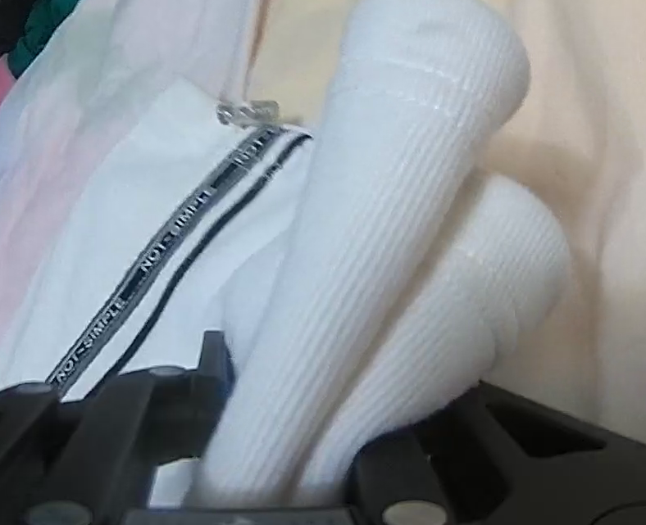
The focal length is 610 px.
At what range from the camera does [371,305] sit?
0.07 meters

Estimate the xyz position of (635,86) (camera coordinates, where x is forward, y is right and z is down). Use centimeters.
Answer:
(16.4, 9.7, -5.0)

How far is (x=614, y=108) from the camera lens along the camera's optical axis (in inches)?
6.53

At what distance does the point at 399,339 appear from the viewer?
0.250 ft

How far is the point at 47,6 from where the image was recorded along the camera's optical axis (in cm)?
103.1

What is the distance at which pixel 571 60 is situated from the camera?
18.3cm

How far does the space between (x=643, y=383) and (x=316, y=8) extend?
0.23m

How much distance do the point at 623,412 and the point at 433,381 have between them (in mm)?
84

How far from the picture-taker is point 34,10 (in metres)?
1.07

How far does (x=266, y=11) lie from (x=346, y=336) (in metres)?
0.29

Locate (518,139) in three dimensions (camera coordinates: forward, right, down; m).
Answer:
(0.185, 0.063, -0.038)

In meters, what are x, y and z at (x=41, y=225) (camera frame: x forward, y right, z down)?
(0.359, -0.177, -0.022)

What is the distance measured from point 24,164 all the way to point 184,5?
0.17 meters

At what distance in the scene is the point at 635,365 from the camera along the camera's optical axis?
0.14 m

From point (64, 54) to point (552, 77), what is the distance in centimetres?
43.4

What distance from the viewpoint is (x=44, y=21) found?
3.451 feet

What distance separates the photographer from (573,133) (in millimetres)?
173
